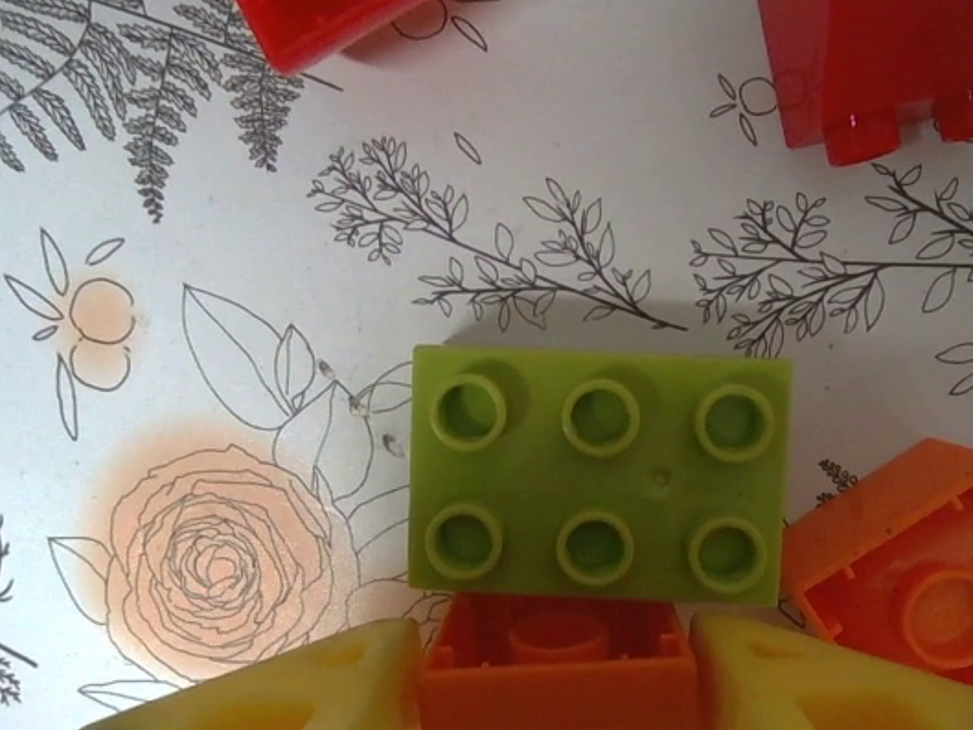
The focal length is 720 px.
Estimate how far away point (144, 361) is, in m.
0.111
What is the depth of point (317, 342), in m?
0.110
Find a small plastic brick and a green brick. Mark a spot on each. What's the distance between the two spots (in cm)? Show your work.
Small plastic brick: pixel (556, 699), depth ≈ 8.0 cm
Green brick: pixel (576, 473), depth ≈ 8.9 cm
Offset in the image plane ≈ 2.4 cm
Depth offset = 8.9 − 8.0 = 0.9 cm
Straight-line distance = √(offset in the image plane² + depth offset²) = √(2.4² + 0.9²) = 2.6 cm
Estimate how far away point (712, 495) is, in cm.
8.8
